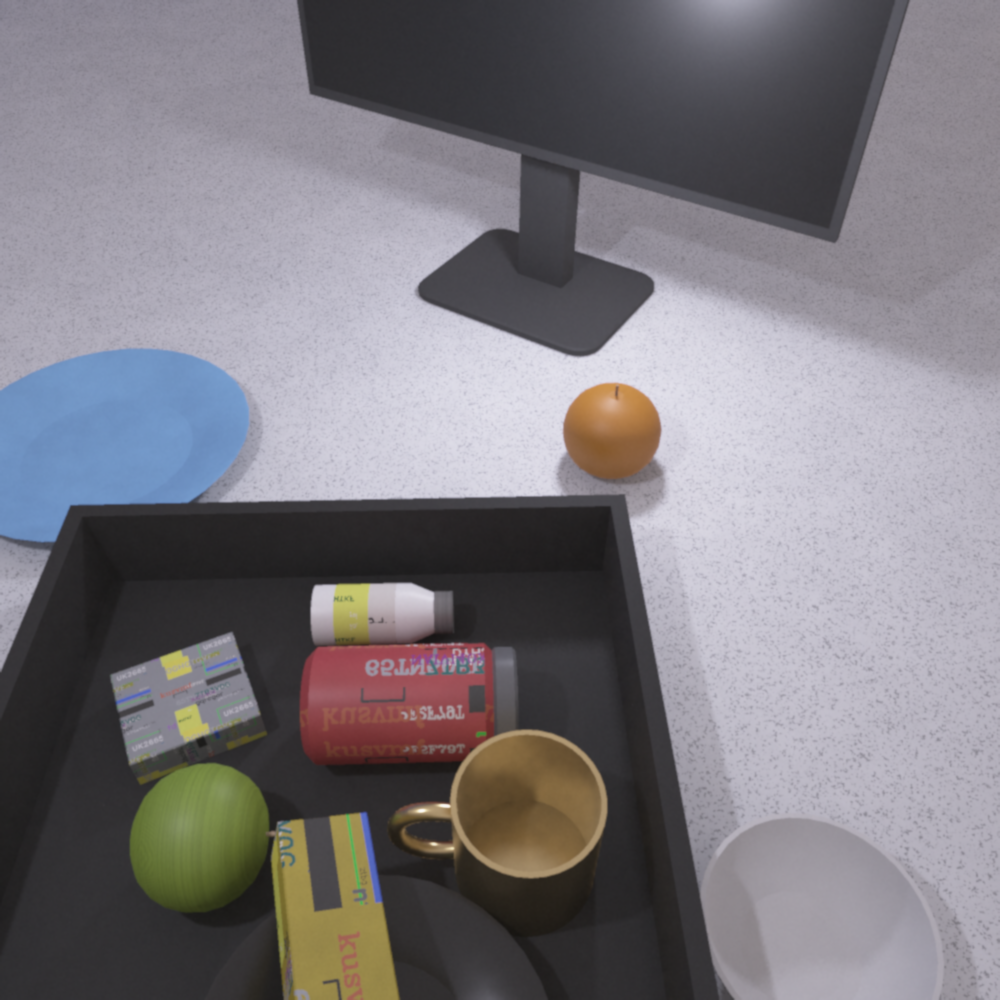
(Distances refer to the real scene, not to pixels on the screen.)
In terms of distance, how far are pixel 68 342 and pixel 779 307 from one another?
74.0cm

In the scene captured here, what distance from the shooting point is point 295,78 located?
4.635 feet

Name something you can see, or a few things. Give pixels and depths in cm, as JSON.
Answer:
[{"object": "monitor", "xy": [619, 114], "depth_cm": 80.8}, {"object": "box", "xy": [186, 707], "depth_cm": 58.7}]

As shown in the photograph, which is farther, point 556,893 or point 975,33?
point 975,33

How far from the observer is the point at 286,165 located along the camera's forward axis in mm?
1200

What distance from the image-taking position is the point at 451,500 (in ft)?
2.154

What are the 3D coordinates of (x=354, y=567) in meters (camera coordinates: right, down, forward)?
(-0.111, 0.052, 0.692)

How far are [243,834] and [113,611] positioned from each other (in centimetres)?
25.6

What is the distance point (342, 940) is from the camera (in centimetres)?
42.5

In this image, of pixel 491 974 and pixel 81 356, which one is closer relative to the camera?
pixel 491 974

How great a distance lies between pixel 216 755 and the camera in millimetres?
591

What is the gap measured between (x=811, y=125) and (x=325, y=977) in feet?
2.253

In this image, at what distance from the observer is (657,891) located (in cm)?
50.9

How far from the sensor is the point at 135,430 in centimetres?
81.6

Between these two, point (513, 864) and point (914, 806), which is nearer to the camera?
point (513, 864)

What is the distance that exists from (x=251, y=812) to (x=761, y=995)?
29.4cm

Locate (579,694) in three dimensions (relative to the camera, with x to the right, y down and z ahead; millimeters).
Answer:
(55, 134, 626)

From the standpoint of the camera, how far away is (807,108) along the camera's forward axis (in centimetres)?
71.8
